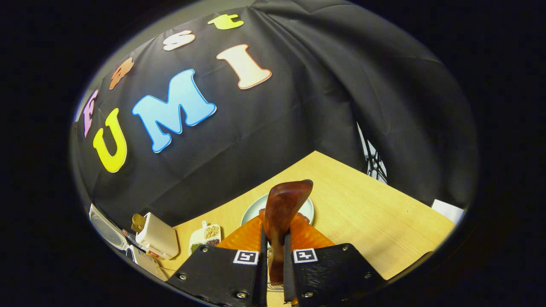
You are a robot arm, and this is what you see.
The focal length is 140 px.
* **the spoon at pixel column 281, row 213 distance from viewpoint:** 3in
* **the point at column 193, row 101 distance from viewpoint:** 18in
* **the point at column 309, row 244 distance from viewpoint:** 3in
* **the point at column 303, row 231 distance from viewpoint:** 4in
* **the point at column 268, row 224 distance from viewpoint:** 4in
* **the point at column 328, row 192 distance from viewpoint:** 13in
